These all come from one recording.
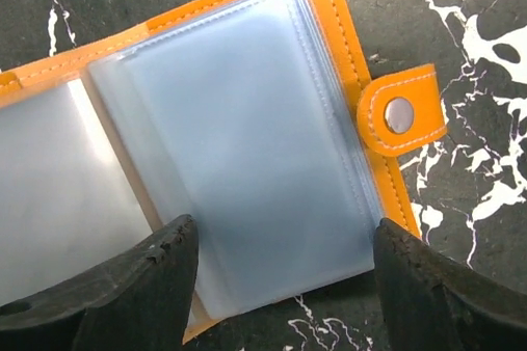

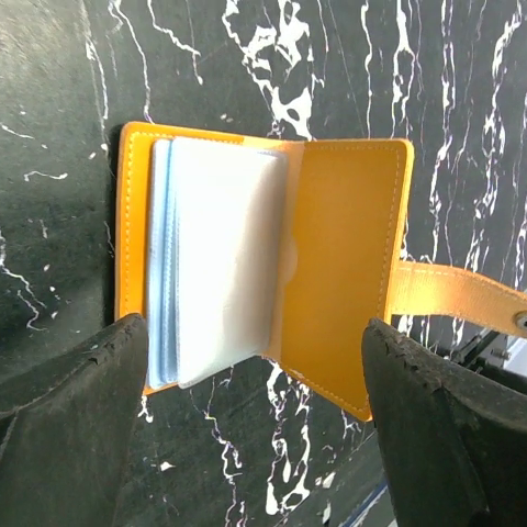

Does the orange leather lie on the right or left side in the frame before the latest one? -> right
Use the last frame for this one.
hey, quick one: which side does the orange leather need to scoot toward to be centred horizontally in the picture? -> left
